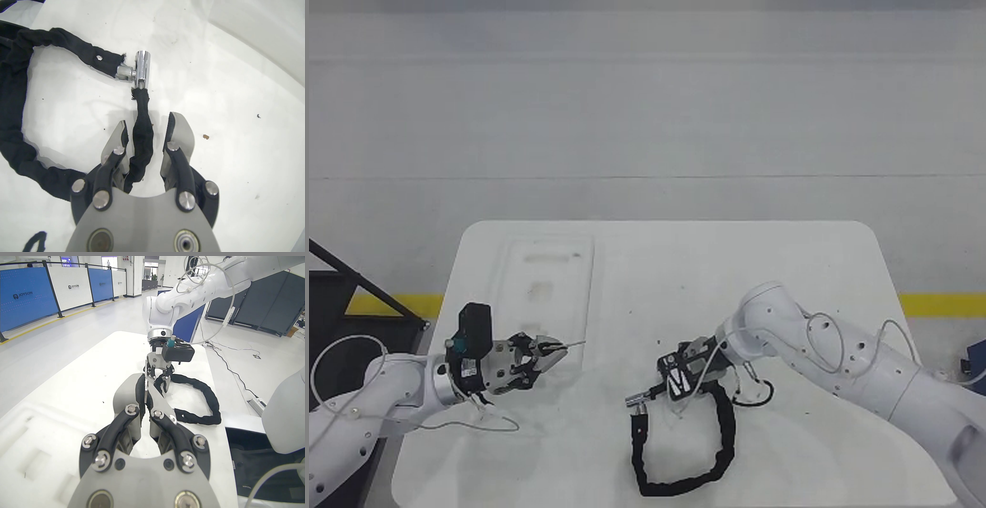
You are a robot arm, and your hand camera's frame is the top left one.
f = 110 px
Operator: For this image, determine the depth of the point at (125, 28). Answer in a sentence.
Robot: I'd say 14.8 cm.
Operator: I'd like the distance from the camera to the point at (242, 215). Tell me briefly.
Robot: 16.1 cm from the camera.
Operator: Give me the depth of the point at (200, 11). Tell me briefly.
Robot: Depth: 15.2 cm.
